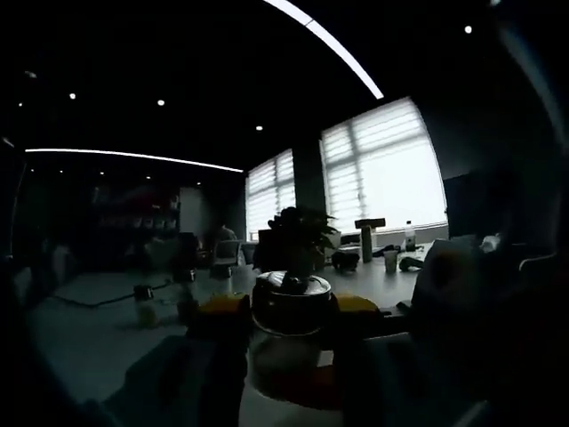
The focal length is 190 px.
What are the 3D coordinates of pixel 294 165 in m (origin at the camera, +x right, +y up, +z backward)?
(0.071, 0.868, -3.342)

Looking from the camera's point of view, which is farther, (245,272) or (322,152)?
(322,152)

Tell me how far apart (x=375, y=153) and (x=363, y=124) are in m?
0.535

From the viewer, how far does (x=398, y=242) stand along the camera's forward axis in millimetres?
1958

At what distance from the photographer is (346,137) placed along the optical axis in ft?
8.644

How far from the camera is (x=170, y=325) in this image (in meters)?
0.283

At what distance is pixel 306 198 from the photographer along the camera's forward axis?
3.073 meters

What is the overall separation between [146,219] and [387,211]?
202.72 inches

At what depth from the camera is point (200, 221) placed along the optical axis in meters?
4.736

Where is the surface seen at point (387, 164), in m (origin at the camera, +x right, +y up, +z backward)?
(1.262, 0.634, -2.160)

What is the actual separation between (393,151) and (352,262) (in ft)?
6.312

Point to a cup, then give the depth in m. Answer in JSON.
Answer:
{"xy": [391, 260], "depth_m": 0.711}

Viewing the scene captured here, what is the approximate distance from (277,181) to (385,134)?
2.248 metres

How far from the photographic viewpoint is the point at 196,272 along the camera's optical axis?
959mm

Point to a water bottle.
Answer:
(409, 236)

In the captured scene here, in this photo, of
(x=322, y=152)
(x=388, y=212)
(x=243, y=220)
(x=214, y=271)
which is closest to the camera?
(x=214, y=271)

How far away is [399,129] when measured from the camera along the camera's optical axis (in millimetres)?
2009

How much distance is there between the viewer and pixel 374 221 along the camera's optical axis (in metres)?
1.747

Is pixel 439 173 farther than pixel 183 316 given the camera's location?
Yes
